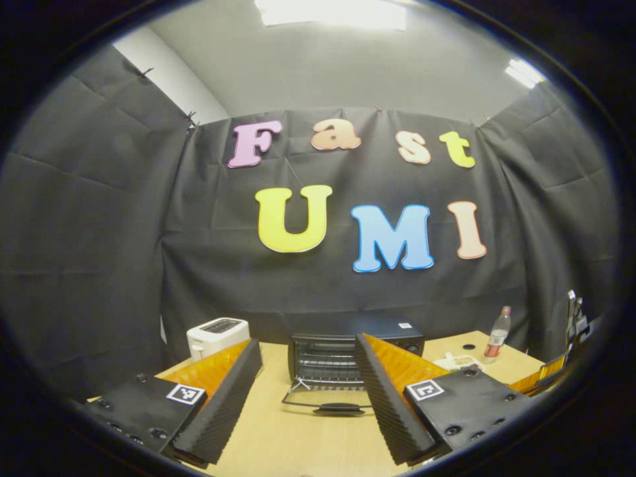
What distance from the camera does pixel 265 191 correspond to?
3.183 ft

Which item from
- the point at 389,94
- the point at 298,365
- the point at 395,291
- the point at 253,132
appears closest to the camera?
the point at 298,365

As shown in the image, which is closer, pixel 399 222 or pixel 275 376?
pixel 275 376

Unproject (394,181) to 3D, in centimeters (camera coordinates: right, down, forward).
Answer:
(37.6, -31.6, 95.4)

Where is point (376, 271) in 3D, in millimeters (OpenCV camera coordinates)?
(249, 158, 860)

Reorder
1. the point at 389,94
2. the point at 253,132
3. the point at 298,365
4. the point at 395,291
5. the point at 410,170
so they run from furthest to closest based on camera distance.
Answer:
the point at 389,94
the point at 253,132
the point at 410,170
the point at 395,291
the point at 298,365

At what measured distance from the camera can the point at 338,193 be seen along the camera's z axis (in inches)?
37.51

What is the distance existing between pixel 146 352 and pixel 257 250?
77.6cm

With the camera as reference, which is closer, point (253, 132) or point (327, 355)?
point (327, 355)

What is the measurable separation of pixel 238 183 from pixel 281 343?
909mm

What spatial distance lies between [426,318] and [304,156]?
1069mm

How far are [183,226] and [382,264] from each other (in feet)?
3.15

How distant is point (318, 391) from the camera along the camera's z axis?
45.7 centimetres

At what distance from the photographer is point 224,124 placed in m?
1.11

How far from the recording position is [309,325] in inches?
23.22

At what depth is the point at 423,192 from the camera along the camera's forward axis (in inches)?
36.69

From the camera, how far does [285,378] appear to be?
53.6cm

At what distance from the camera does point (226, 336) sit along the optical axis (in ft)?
1.72

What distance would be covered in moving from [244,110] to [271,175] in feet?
6.89

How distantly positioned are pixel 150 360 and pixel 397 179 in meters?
1.53

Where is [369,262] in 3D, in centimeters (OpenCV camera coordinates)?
(21.8, 11.1, 87.1)

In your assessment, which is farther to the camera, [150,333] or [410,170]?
[410,170]

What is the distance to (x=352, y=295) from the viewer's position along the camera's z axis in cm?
84.6
